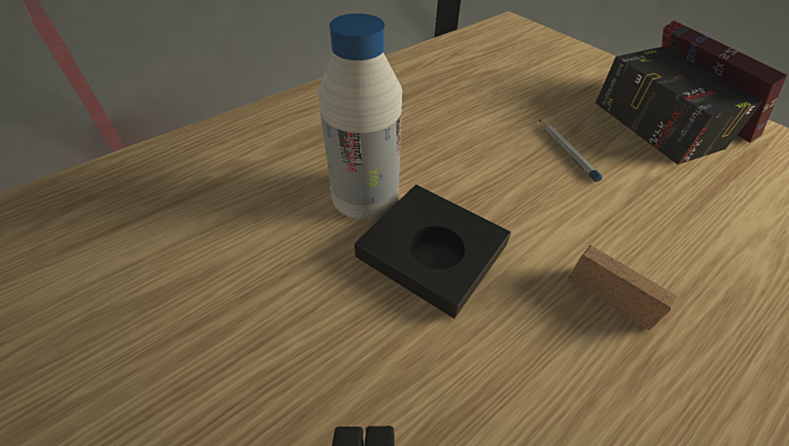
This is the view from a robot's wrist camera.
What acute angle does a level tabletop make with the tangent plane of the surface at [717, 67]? 60°
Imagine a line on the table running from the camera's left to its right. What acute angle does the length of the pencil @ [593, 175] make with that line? 71°
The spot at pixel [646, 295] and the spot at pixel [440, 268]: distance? 12 centimeters
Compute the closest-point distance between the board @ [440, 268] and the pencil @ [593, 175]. 11 centimeters
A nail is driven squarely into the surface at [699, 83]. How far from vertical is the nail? 0°
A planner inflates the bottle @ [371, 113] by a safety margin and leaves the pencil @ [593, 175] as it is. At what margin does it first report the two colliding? 15 centimeters
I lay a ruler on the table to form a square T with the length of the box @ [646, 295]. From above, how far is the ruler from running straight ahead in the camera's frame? 44°
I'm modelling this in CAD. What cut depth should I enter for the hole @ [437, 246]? 1 centimeter
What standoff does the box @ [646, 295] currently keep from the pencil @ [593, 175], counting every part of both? 9 centimeters
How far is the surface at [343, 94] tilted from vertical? 27°
